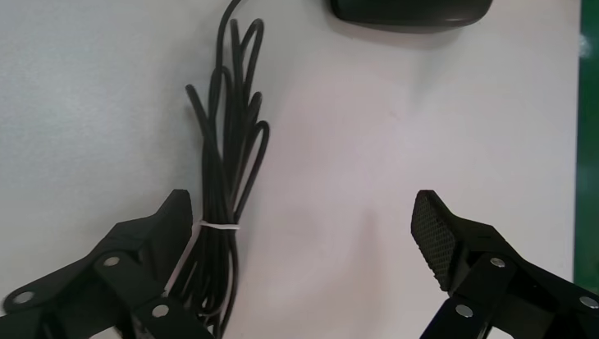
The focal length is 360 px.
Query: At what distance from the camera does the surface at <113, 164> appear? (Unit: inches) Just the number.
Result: 7.2
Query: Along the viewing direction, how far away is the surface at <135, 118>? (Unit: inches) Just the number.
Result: 7.4
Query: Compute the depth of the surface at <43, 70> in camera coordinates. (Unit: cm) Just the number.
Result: 17.3
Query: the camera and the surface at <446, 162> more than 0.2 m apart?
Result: yep
